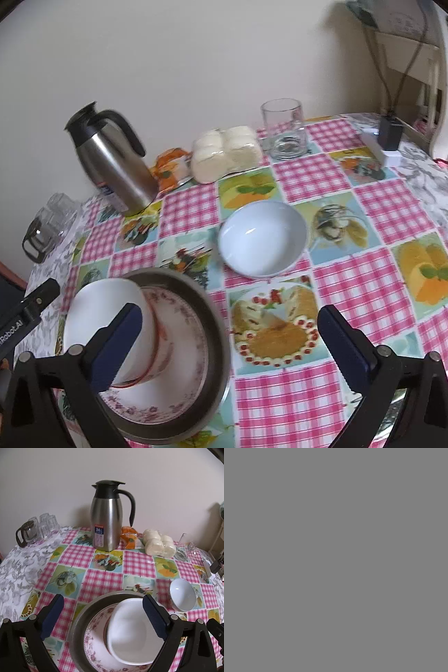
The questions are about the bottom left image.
depth order the round white bowl at pixel (182, 596) vs the metal pan at pixel (78, 622) - farther = The round white bowl.
estimated depth of the steel thermos jug at pixel (107, 517) = 0.342m.
distance from camera to the floral plate at pixel (93, 636) = 0.178m.
the point at (70, 523) depth = 0.577m.
measured depth of the point at (115, 554) = 0.427m.
Euclidean the floral plate at pixel (93, 636)–the steel thermos jug at pixel (107, 517) = 0.348m.
